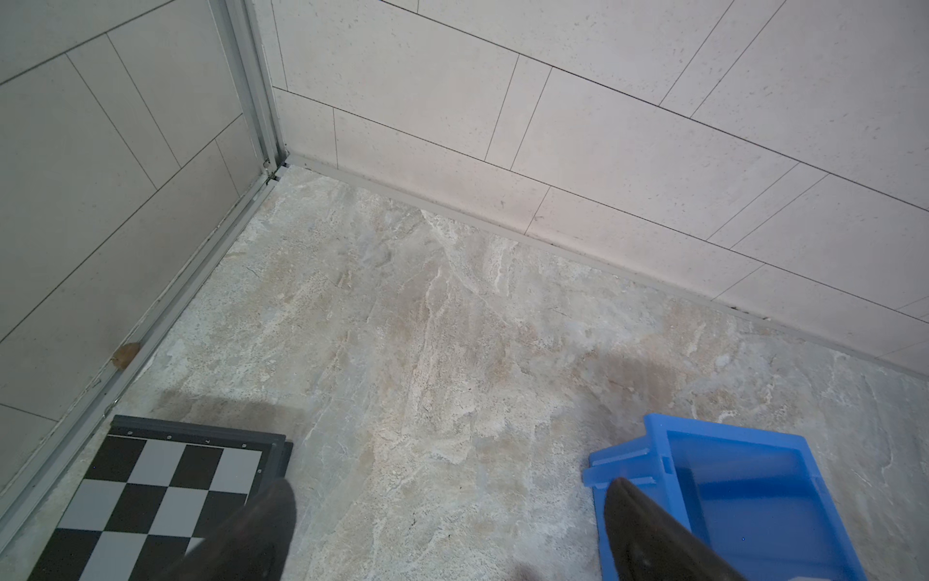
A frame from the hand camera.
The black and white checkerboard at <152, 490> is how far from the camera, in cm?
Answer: 22.3 centimeters
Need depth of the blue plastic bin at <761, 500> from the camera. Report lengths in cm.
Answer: 28.6 centimeters
